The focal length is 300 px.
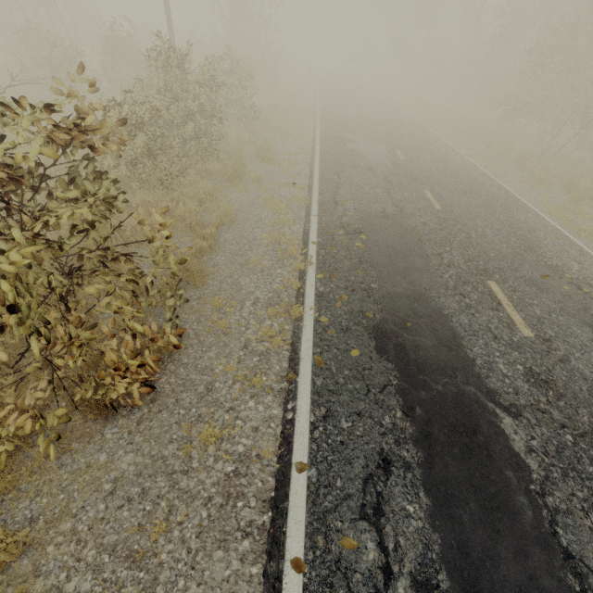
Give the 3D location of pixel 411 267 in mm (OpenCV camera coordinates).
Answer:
(2410, -610, 6195)

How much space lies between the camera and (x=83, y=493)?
2.97m

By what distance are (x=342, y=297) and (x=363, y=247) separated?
1885 millimetres

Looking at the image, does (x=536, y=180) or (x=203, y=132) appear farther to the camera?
(x=536, y=180)

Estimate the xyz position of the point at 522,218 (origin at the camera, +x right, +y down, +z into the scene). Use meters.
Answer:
(6.77, -2.35, 8.89)

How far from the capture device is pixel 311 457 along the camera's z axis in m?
3.27

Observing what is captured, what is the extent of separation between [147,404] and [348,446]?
251 cm

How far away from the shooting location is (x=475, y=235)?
756 cm

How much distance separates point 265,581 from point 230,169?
914 centimetres

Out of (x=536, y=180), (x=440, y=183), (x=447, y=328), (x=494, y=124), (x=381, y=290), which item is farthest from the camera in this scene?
(x=494, y=124)

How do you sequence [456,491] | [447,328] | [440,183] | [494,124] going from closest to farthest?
[456,491] < [447,328] < [440,183] < [494,124]

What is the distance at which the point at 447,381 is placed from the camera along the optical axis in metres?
4.08

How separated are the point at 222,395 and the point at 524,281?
634cm

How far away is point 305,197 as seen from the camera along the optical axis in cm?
903

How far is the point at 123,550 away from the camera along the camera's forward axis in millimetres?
2676

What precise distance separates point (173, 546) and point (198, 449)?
0.85 m

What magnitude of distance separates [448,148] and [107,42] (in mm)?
18666

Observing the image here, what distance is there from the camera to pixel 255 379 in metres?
3.94

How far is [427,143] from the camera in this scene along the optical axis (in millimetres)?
15477

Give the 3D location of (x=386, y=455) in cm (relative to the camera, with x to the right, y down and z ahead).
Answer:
(101, 177, 330)

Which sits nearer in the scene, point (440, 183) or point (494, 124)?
point (440, 183)

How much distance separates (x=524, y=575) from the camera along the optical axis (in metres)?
2.59

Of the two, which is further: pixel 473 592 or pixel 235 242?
pixel 235 242
